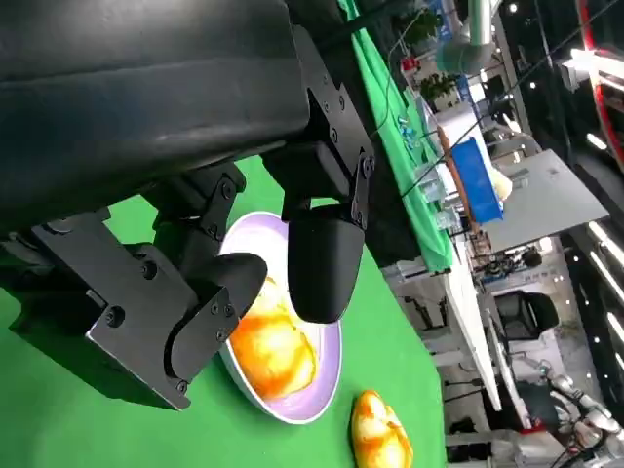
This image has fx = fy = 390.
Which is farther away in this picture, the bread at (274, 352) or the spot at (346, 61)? The spot at (346, 61).
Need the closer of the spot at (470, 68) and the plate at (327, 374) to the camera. The plate at (327, 374).
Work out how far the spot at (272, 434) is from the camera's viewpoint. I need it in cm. 31.7 centimetres.
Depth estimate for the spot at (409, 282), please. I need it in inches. 43.9 inches.
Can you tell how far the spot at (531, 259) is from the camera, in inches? 160.4 inches.
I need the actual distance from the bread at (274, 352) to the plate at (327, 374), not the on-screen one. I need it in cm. 12.8 centimetres.
